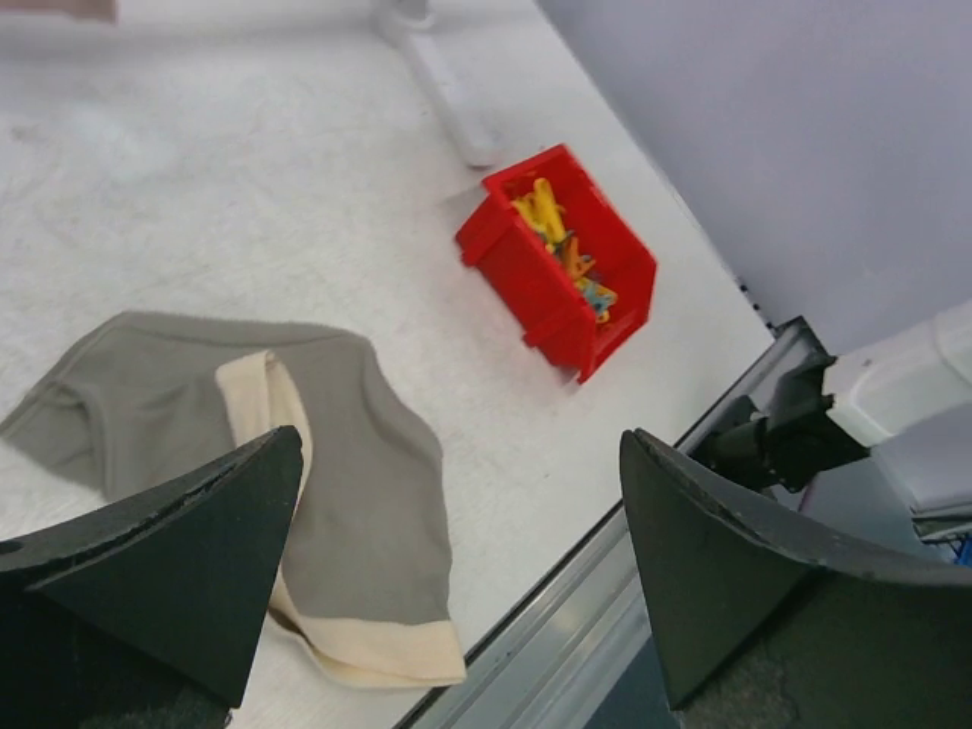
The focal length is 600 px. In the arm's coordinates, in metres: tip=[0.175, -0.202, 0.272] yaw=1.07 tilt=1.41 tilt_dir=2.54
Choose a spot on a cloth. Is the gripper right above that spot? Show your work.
Cloth: at (157, 394)
Spot straight below the gripper: (256, 579)
Error right in the image ≈ -0.077 m
Error up in the image ≈ 0.096 m
Image right, in the arm's axes = (cos(yaw), sin(yaw)) = (cos(1.07), sin(1.07)) = (0.480, 0.877)
Image up, in the arm's axes = (-sin(yaw), cos(yaw)) = (-0.877, 0.480)
Move = error right × image right + error up × image up = -0.077 × (0.480, 0.877) + 0.096 × (-0.877, 0.480) = (-0.121, -0.021) m
Target = tip + move = (0.175, -0.202) + (-0.121, -0.021) = (0.054, -0.223) m
Length of the move = √((-0.121)² + (-0.021)²) = 0.123 m
Lined up (within 0.02 m)? 0.123 ≥ 0.02, so no
